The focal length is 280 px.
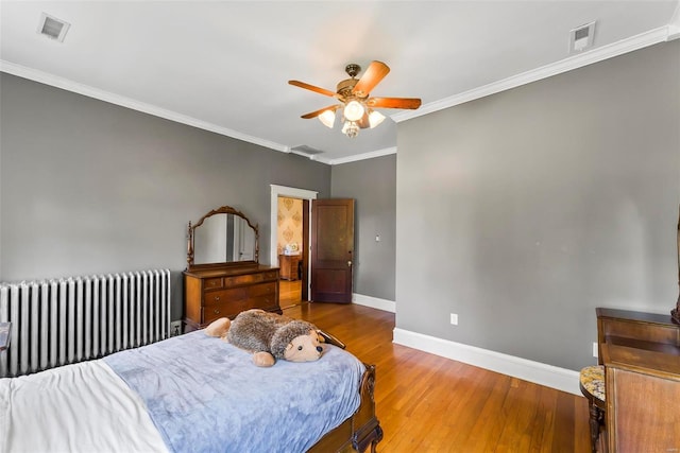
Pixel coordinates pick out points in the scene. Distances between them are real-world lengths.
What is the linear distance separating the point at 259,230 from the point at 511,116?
3.68 metres

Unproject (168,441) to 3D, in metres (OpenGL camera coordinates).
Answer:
(-0.64, -0.80, -1.04)

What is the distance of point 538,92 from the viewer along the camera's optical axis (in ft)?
8.59

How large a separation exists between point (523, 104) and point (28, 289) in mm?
4841

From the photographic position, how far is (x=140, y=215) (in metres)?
3.29

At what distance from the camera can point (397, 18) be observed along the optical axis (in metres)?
1.91

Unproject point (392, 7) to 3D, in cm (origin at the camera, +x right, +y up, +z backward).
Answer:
(34, 141, -181)

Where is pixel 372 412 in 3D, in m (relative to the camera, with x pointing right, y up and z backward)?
(0.20, -1.16, -1.75)

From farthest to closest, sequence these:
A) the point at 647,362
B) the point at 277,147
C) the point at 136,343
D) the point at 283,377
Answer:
the point at 277,147 → the point at 136,343 → the point at 283,377 → the point at 647,362

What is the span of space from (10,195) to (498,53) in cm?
446

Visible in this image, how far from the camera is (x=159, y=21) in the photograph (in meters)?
1.97

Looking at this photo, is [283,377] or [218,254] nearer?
[283,377]

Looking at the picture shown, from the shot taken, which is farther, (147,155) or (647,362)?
(147,155)

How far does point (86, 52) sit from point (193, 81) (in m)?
0.79

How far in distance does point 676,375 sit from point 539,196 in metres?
1.96

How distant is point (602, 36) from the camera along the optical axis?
2.12 meters

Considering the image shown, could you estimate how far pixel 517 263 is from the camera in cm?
271

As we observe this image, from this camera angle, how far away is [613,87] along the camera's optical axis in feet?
7.48

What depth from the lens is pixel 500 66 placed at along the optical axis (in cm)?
249

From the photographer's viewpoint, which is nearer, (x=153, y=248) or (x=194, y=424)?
(x=194, y=424)

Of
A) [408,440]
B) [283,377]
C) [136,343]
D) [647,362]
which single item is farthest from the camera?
[136,343]

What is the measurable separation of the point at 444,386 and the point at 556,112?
2.68 meters

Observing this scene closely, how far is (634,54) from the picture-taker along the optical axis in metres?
2.20
